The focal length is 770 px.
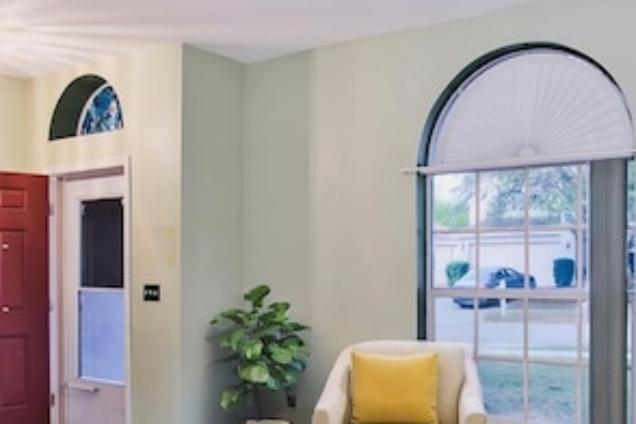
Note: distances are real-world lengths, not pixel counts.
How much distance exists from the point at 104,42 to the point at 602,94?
3.23 meters

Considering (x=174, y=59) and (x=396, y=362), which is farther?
(x=174, y=59)

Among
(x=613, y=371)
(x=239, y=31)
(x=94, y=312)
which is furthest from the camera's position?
(x=94, y=312)

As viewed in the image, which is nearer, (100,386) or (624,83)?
(624,83)

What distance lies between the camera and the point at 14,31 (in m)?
5.09

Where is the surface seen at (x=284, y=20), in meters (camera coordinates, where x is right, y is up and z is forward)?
(-0.19, 1.16, 4.83)

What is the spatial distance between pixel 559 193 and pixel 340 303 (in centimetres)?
163

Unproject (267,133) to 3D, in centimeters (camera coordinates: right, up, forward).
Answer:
(-35, 56, 566)

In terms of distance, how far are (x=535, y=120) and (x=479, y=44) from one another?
1.94 feet

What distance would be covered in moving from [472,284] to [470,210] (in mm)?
453

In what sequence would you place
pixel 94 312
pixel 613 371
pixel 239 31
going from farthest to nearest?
pixel 94 312 > pixel 239 31 > pixel 613 371

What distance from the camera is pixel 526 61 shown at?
4521 millimetres

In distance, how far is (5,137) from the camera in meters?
6.26

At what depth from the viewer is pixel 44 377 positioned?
6077 mm

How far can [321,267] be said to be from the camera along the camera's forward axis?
5271 mm

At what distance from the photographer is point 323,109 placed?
534 cm

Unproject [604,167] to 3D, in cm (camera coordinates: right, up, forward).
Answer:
(157, 24, 414)

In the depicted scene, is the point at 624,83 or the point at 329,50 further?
the point at 329,50

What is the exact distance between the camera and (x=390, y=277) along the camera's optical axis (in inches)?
193

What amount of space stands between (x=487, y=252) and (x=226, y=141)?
212 centimetres

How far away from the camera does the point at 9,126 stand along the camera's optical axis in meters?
6.29

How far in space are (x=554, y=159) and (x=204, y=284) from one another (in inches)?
100

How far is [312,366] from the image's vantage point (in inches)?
209
